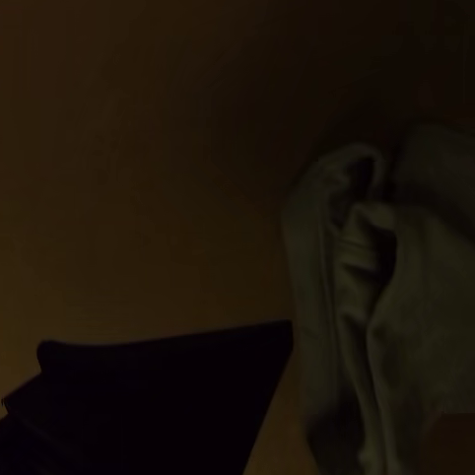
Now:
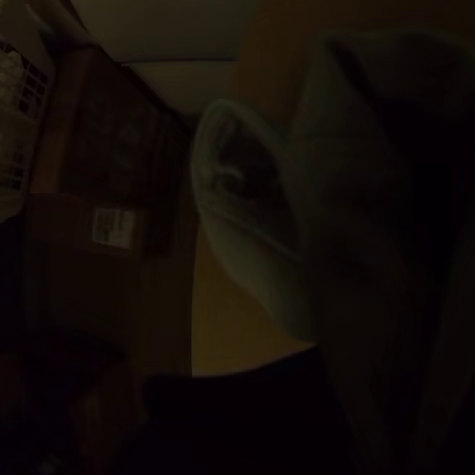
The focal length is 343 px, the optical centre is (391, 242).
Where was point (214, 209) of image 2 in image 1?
moved
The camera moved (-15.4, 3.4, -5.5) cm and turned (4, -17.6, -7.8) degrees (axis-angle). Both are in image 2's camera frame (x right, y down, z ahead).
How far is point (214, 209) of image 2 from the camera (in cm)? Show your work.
Same point in image 1: it moved, so can't triangulate
Depth by eye ≈ 14.3 cm
